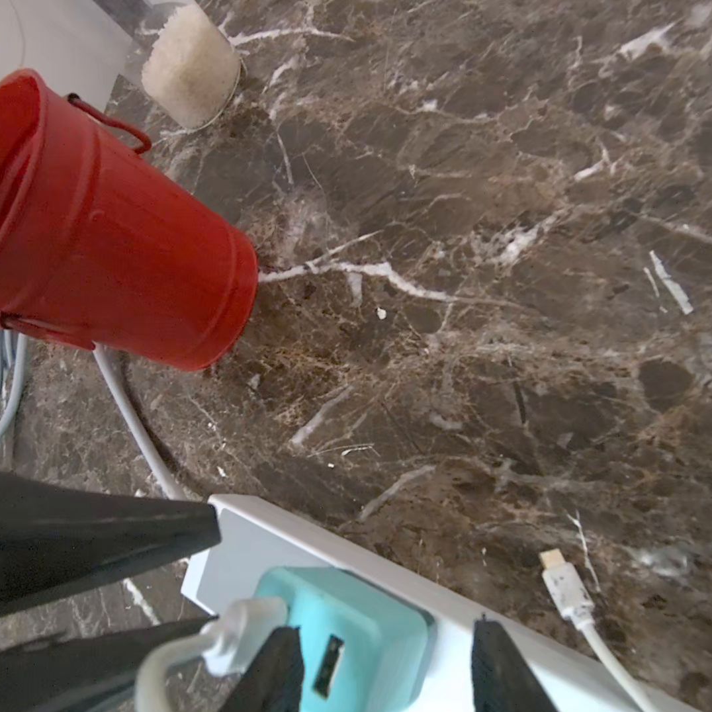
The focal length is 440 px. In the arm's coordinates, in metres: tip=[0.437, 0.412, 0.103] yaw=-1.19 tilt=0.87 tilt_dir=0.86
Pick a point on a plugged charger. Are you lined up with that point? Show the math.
Plugged charger: at (372, 660)
Spot straight below the gripper: (497, 600)
Offset right in the image ≈ -0.010 m
Offset up in the image ≈ -0.004 m
Image right, in the arm's axes = (cos(yaw), sin(yaw)) = (cos(-1.19), sin(-1.19)) = (0.372, -0.928)
Image up, in the arm's axes = (-sin(yaw), cos(yaw)) = (0.928, 0.372)
Move = offset right × image right + offset up × image up = -0.010 × (0.372, -0.928) + (-0.004) × (0.928, 0.372) = (-0.007, 0.008) m
New position = tip + move = (0.437, 0.412) + (-0.007, 0.008) = (0.430, 0.420) m
Distance to move = √((-0.007)² + 0.008²) = 0.011 m
Lined up (within 0.02 m)? 0.011 < 0.02, so yes
